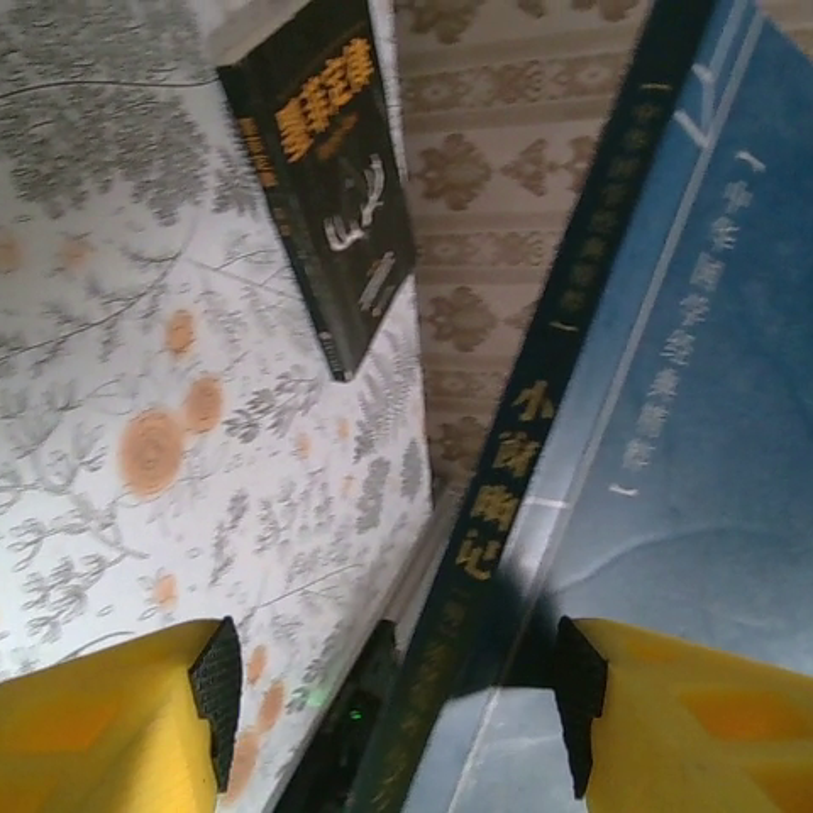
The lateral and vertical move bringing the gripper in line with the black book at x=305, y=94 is 5cm to the left and 7cm up.
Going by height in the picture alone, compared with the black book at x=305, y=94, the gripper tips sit lower.
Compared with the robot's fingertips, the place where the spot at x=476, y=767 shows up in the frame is lower.
